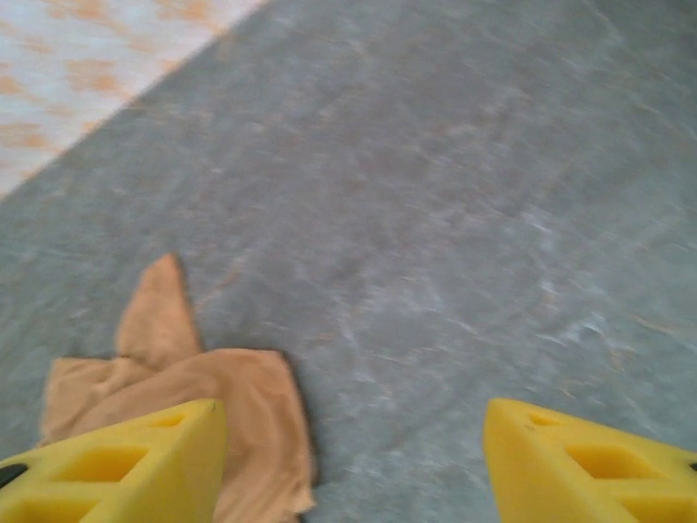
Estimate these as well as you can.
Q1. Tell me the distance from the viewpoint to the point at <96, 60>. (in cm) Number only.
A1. 44.1

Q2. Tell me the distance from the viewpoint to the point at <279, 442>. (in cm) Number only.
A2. 29.3

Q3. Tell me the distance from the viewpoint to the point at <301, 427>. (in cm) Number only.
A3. 29.5

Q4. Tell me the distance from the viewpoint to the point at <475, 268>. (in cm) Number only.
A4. 27.4

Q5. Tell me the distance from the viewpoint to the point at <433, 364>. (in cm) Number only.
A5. 27.6

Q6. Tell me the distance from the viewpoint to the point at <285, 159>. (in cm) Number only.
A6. 36.1

